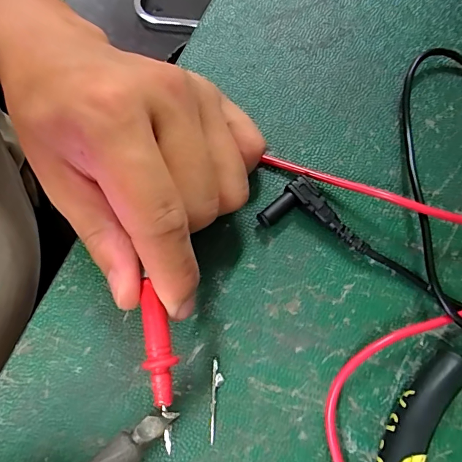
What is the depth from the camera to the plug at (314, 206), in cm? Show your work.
Edges: (291, 181), (364, 254)
Actual span across the line of sight ≈ 4.7 cm
Apparent span = sqrt((364 - 291)^2 + (254 - 181)^2) = 103 px
Focal length ≈ 400 px
Distance = focal length * actual span / apparent span = 400 * 4.7 / 103 = 18.3 cm
